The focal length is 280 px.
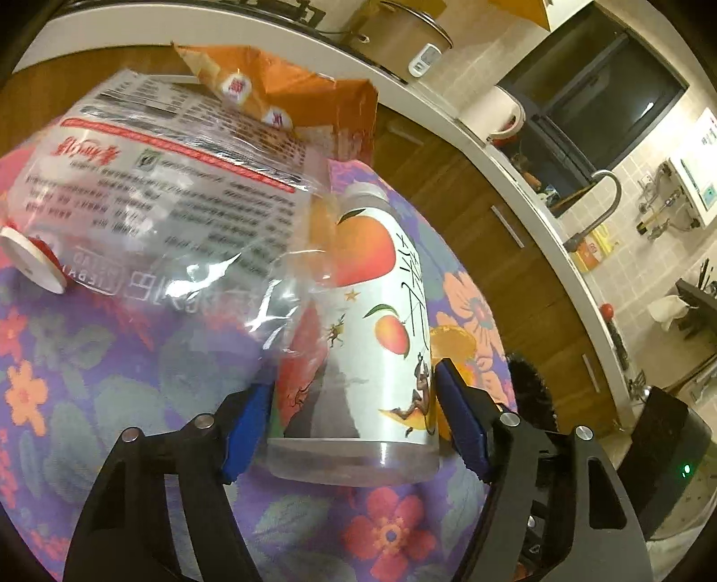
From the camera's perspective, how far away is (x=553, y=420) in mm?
413

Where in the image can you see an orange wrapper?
(309, 99)

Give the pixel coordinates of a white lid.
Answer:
(32,260)

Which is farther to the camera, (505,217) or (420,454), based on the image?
(505,217)

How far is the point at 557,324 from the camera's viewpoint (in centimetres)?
62.0

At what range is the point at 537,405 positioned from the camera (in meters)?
0.45

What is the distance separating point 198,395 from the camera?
10.6 cm

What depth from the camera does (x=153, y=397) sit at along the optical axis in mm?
92

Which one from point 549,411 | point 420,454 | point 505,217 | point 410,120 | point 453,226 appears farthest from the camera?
point 453,226

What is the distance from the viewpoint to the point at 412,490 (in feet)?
0.44

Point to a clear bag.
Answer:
[157, 188]

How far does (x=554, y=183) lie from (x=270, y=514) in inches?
56.69

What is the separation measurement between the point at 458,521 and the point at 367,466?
5.42 inches

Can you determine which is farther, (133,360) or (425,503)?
(425,503)

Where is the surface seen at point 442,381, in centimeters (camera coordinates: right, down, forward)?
(3.3, 3.4, 10.3)

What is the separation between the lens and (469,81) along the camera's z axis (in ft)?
2.91

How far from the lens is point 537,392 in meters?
0.45

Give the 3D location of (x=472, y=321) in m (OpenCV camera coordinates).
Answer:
(0.118, 0.026, 0.269)

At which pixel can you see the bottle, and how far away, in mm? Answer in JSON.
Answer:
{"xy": [381, 314], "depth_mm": 100}

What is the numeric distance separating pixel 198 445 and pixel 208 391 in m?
0.06

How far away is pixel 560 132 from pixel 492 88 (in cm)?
50.7
